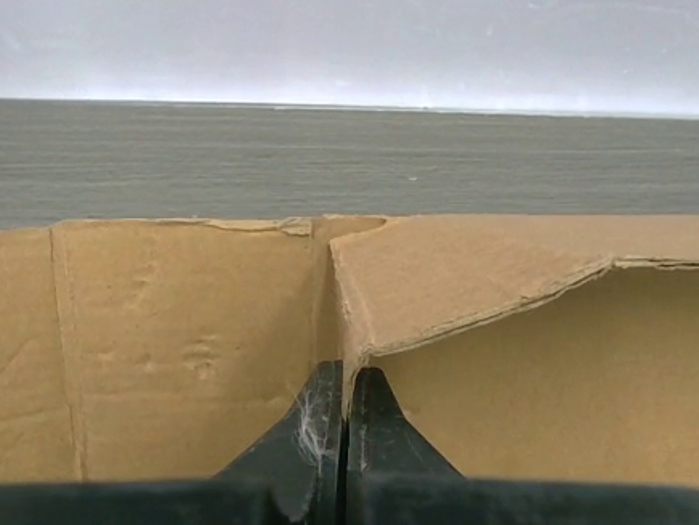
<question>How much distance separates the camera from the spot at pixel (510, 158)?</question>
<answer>16.3 in</answer>
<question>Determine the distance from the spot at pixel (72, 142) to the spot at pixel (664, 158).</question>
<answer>15.1 in</answer>
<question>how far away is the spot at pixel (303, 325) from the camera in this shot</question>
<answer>7.3 in</answer>
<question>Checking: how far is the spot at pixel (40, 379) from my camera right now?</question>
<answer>7.2 in</answer>
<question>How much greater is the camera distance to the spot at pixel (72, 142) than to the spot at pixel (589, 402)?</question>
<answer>8.1 in</answer>
